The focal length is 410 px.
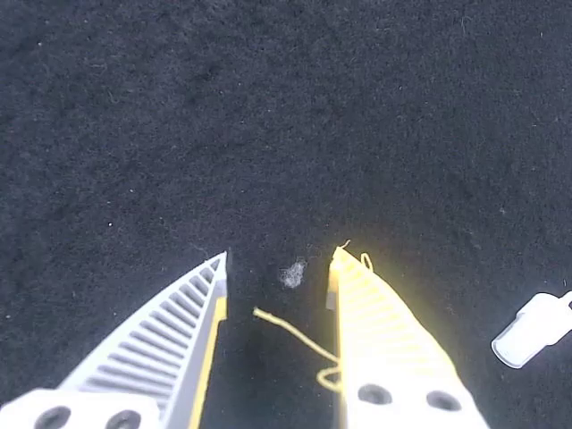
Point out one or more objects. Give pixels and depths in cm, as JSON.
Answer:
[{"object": "black table", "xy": [269, 107], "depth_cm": 17.7}]

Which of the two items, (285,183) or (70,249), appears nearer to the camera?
(70,249)

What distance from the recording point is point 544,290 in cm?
22.5

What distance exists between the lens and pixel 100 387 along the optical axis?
0.079 m

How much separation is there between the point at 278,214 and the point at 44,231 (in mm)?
88

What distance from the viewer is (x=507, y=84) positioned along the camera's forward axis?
0.754 feet

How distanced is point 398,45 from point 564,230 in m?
0.144

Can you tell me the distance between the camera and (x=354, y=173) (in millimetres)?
190

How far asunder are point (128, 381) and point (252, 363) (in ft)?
0.299

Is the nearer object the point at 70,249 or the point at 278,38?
the point at 70,249

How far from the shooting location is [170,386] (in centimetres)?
8.1

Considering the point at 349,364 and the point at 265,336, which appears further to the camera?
the point at 265,336

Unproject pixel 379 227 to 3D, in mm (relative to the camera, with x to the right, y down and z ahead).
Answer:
(49, 9, 192)

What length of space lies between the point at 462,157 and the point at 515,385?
122mm

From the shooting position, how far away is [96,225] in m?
0.149

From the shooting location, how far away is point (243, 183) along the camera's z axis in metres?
0.170

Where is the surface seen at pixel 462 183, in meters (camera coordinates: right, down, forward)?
(0.097, -0.013, 0.212)

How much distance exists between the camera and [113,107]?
15.4 cm
